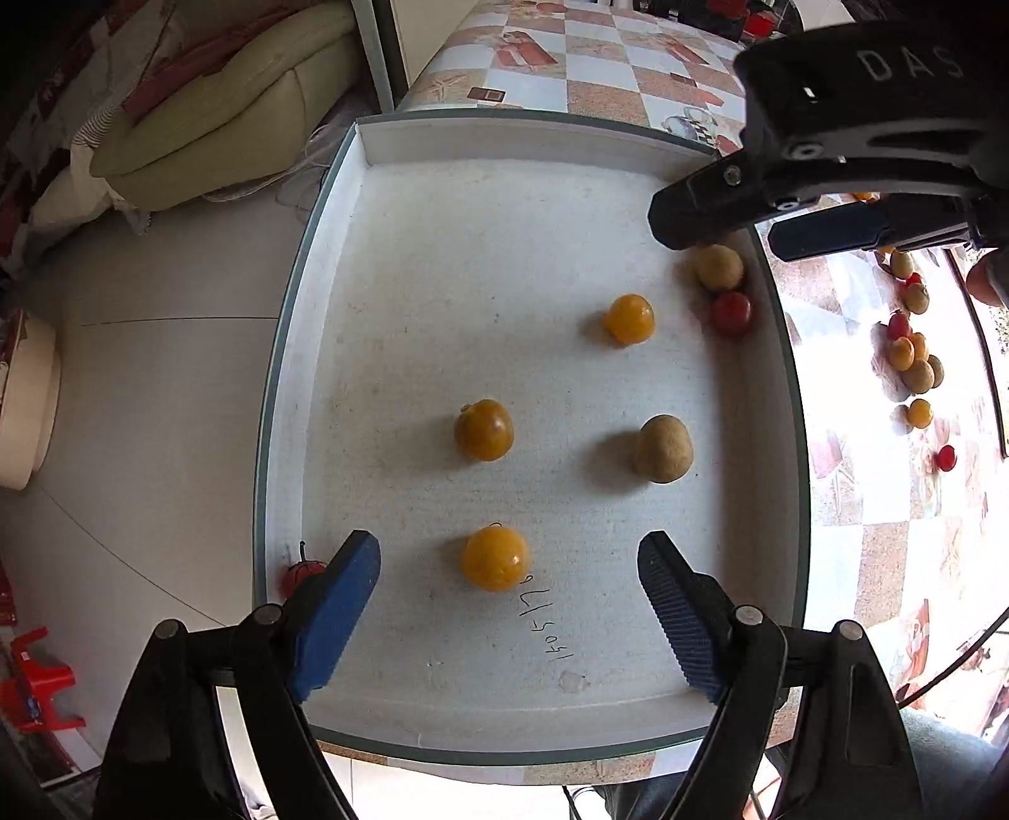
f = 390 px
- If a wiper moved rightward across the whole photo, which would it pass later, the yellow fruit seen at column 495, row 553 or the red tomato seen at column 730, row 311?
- the red tomato
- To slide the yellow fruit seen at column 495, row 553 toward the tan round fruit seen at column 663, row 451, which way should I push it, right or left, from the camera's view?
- right
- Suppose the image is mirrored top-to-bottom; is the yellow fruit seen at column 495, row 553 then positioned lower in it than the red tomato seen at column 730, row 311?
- no
